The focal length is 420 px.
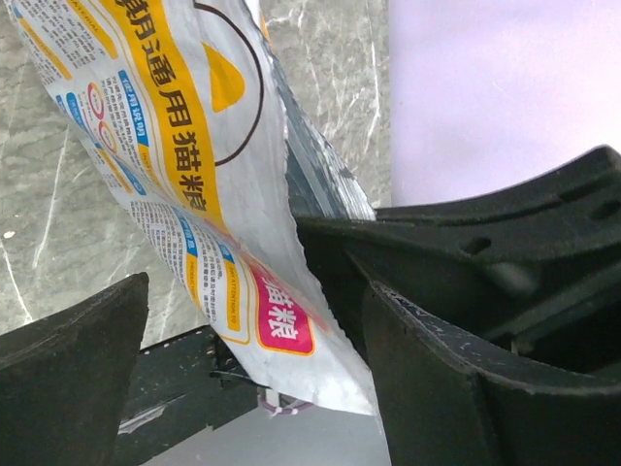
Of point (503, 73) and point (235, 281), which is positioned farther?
point (503, 73)

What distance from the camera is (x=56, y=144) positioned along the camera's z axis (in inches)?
12.60

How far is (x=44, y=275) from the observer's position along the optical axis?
1.064ft

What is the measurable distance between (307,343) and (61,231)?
24.8 cm

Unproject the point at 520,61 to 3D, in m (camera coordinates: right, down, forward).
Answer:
(0.259, -0.213, 0.544)

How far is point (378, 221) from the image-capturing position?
0.156m

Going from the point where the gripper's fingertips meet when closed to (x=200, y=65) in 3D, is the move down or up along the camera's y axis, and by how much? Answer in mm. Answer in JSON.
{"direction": "up", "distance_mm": 78}

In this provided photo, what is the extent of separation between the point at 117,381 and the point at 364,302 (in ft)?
0.275

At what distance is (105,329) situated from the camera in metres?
0.105

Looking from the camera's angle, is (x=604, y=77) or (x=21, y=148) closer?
(x=21, y=148)

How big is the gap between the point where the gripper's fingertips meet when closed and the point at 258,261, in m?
0.030

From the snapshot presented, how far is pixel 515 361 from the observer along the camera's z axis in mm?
83

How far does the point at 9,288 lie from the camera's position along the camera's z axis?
1.008 feet

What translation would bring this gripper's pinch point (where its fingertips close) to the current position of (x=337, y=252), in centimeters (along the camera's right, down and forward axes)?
(3.0, -1.1, 1.1)

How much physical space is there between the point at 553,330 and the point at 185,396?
39.5 cm

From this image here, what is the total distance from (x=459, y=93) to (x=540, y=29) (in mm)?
115

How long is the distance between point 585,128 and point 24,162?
22.91 inches

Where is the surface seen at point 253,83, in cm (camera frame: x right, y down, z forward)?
(-1.9, -5.0, 13.8)

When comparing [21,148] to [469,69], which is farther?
[469,69]

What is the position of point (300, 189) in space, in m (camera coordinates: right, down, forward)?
(-0.004, -0.016, 0.157)

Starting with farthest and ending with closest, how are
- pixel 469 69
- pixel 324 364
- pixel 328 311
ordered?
1. pixel 469 69
2. pixel 324 364
3. pixel 328 311

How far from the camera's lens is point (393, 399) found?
4.45 inches

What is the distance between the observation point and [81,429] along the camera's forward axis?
0.302ft

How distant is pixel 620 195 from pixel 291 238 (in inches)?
3.84

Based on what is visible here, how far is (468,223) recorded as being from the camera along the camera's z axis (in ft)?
0.481

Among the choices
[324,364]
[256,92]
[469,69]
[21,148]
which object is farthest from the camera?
[469,69]

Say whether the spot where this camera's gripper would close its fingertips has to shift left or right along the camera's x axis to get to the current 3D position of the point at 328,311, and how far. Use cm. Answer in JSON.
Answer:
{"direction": "right", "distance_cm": 2.7}
